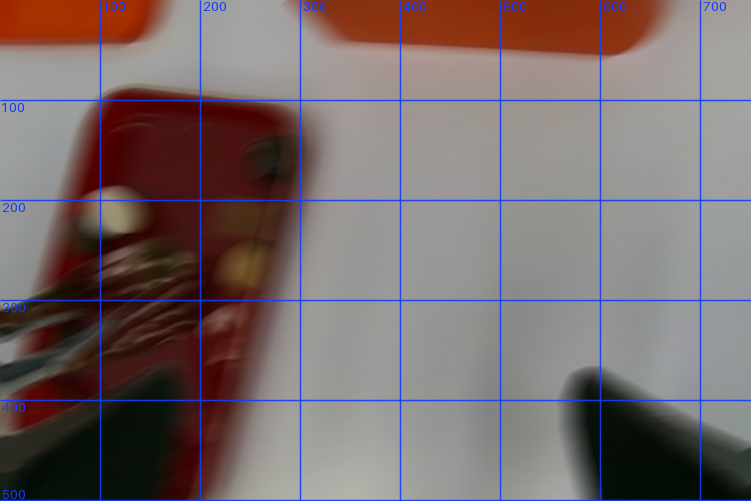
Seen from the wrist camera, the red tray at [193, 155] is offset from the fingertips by 0.116 metres to the left.
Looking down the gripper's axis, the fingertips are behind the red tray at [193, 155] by 0.241 metres.
